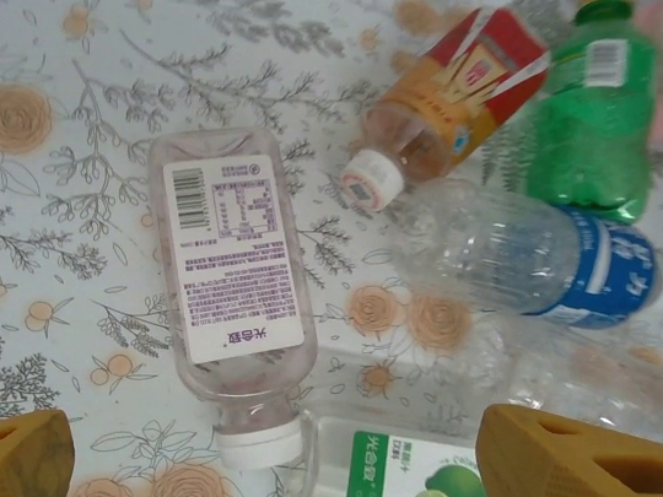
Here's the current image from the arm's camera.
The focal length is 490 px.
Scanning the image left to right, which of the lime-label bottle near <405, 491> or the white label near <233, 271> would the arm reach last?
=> The lime-label bottle
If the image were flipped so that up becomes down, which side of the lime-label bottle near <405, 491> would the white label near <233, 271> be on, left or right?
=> Left
